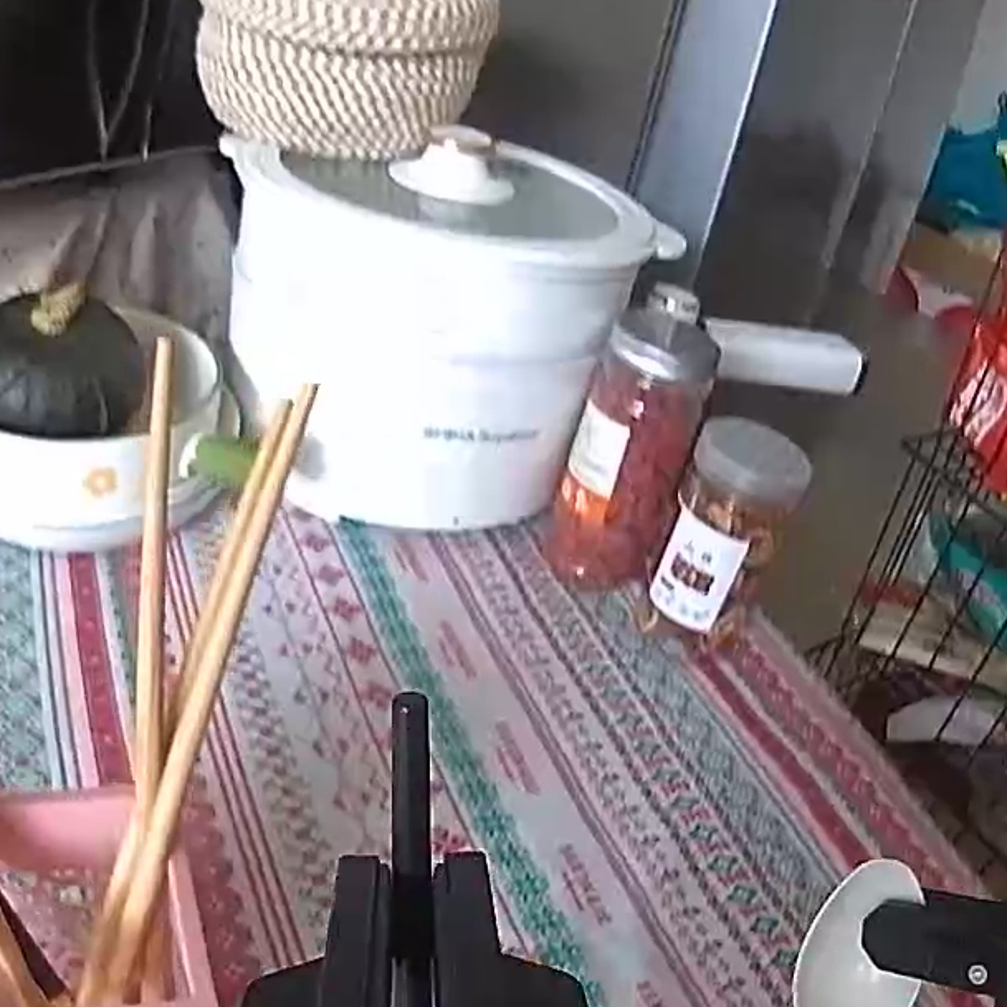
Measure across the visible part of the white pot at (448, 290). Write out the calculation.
Physical size ≈ 20.4 cm
Opposite edges: (228, 332), (607, 329)
Size in pixels = √((607 − 228)² + (332 − 329)²) = 379 px
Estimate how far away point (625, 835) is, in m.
0.432
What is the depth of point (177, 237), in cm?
78.2
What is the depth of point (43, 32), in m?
0.545
